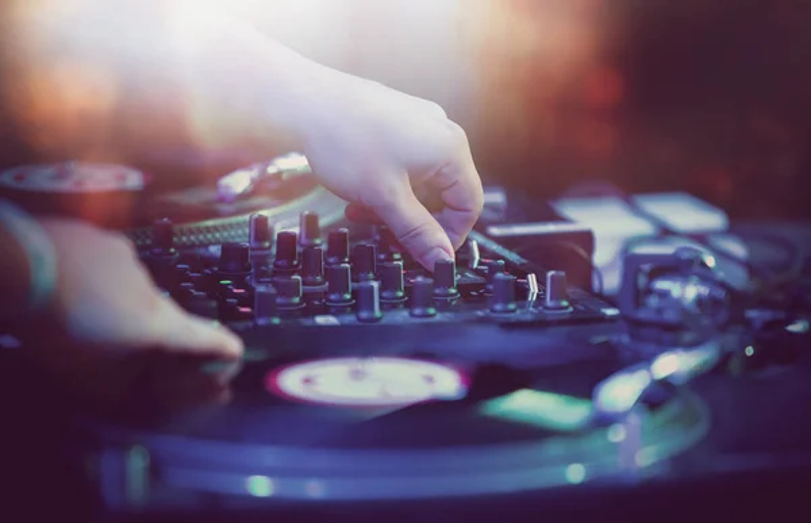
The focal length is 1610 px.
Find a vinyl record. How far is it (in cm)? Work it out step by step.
Pixel: (404, 433)
Endpoints: (102, 438), (707, 422)
Size in the image = √((707 − 102)² + (438 − 422)²) = 605 px
Real size ≈ 28.5 cm
Depth = focal length × real size ÷ size in the image = 1610 × 28.5 ÷ 605 = 75.8 cm
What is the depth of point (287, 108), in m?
1.095
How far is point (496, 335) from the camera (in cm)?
91.2
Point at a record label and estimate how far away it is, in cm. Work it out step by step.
Pixel: (368, 381)
Endpoints: (266, 381), (467, 383)
Size in the image = √((467 − 266)² + (383 − 381)²) = 201 px
Real size ≈ 10.6 cm
Depth = focal length × real size ÷ size in the image = 1610 × 10.6 ÷ 201 = 84.9 cm
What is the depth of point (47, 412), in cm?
77.7
